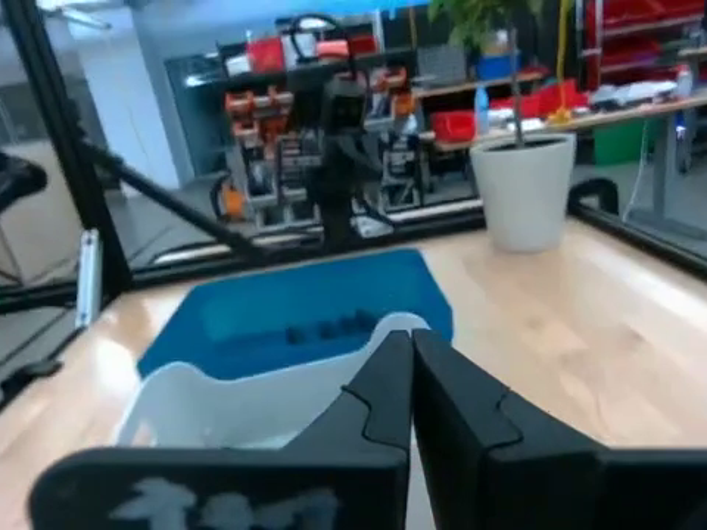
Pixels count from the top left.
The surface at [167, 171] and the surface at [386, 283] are 523.5 centimeters apart.
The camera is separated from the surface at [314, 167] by 58.0 centimeters.
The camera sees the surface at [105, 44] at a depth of 484.9 centimeters.
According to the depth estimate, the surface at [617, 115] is 235.7 centimeters from the camera.
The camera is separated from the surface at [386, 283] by 53.4 centimeters.
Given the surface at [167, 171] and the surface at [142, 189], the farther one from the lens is the surface at [167, 171].
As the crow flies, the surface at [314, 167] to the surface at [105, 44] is 537.1 centimeters.
